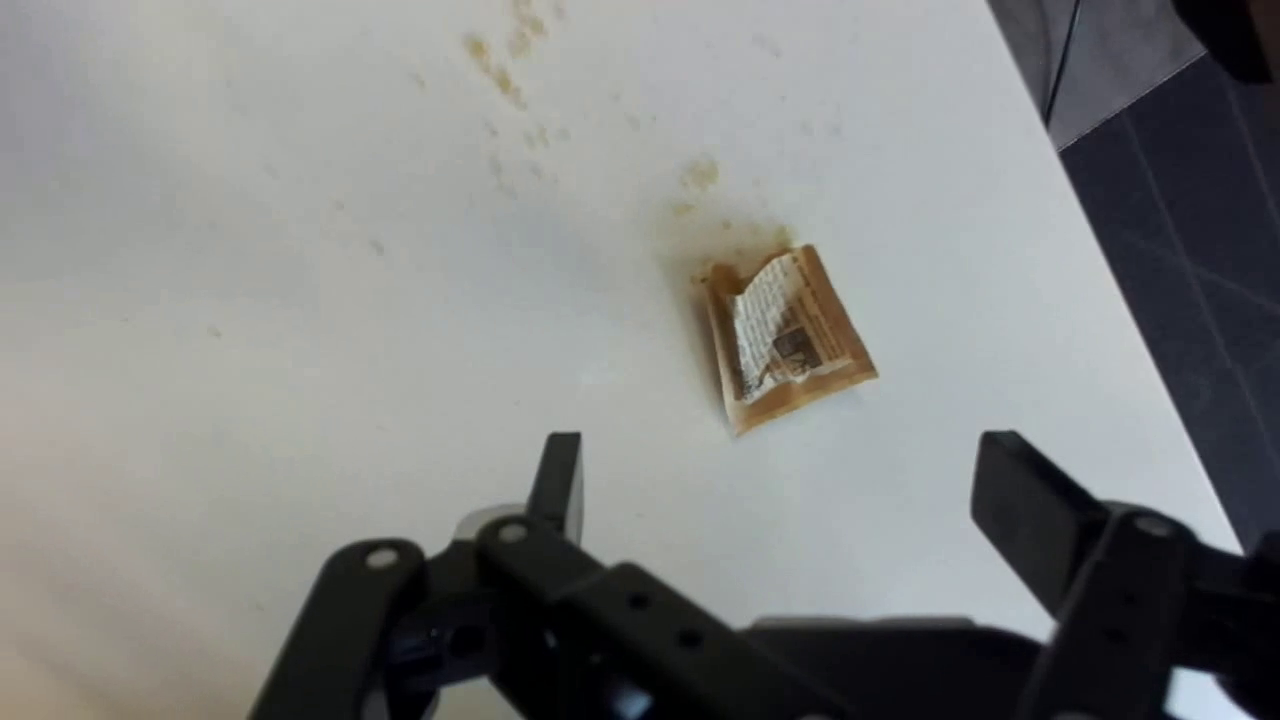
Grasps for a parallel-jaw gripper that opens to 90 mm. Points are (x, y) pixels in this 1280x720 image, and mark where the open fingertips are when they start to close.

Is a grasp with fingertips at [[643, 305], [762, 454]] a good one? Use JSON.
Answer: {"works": false, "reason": "slips"}

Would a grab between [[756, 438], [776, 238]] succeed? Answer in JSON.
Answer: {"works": false, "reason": "slips"}

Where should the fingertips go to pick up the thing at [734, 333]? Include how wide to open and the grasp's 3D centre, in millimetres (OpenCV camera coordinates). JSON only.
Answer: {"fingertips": [[733, 229], [824, 428]], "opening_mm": 73, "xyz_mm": [42, -9, 226]}

